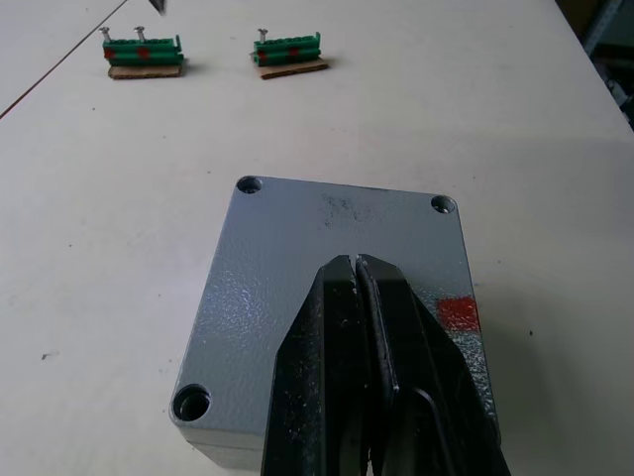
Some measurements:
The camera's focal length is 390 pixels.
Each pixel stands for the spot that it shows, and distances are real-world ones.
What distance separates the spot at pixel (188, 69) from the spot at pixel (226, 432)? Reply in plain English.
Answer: 252 millimetres or so.
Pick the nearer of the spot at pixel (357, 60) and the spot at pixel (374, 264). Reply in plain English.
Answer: The spot at pixel (374, 264) is closest.
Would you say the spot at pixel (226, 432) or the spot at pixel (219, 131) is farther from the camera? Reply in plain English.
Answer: The spot at pixel (219, 131), by depth.
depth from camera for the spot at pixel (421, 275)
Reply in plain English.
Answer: That's 108 millimetres.
